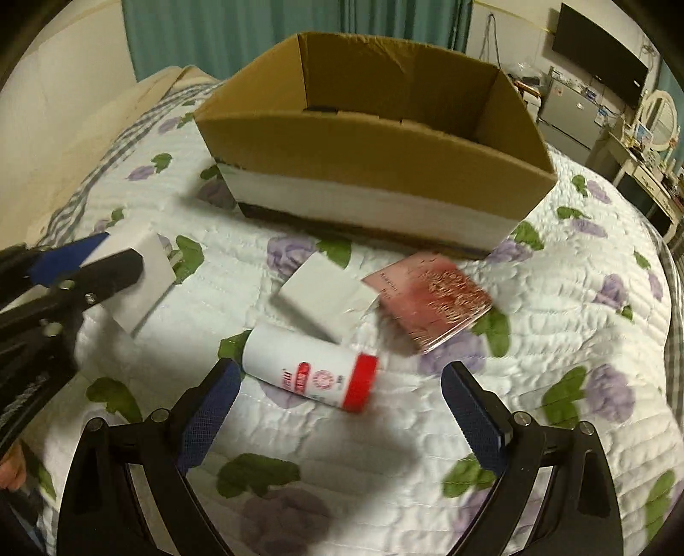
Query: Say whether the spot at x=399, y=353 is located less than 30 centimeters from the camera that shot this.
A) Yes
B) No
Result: A) Yes
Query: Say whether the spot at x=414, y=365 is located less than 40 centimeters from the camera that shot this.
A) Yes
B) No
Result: A) Yes
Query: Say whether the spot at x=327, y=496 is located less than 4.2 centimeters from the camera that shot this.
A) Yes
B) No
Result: B) No
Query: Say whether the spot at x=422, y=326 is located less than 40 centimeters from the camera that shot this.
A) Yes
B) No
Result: A) Yes
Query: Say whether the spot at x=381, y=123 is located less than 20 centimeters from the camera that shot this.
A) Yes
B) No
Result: A) Yes
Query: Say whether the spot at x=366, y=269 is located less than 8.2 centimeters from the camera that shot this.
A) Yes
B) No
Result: B) No
